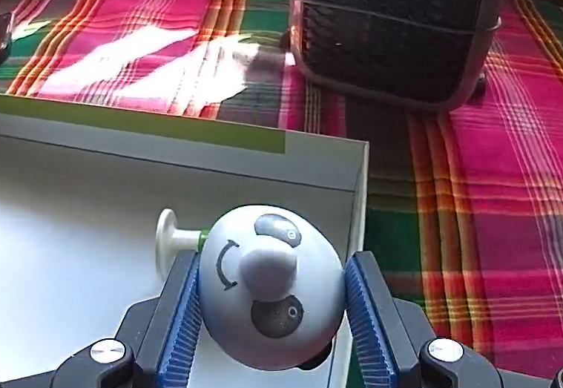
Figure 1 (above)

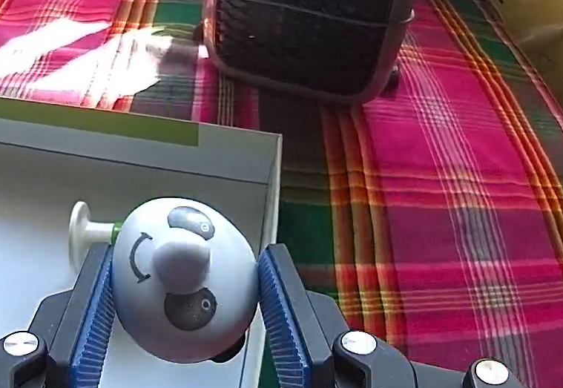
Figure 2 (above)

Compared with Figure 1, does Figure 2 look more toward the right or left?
right
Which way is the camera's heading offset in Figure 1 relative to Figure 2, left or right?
left
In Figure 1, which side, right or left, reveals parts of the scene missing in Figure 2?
left
